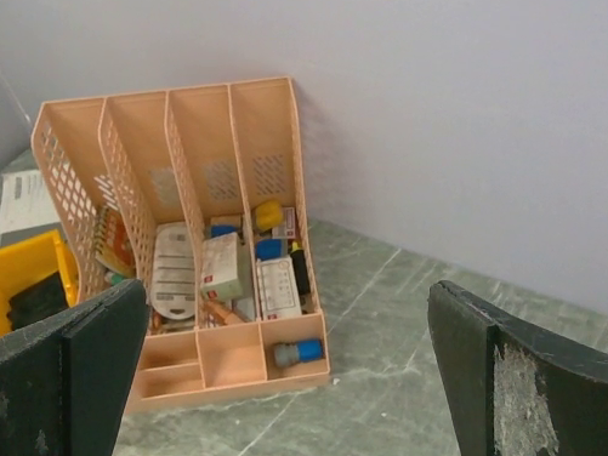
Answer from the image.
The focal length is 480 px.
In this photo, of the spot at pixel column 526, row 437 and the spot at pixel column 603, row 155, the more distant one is the spot at pixel column 603, row 155.
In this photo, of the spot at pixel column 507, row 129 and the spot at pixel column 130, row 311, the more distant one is the spot at pixel column 507, row 129.
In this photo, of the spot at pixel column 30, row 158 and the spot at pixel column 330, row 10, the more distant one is the spot at pixel column 30, row 158.
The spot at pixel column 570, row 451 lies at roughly seven centimetres from the camera.
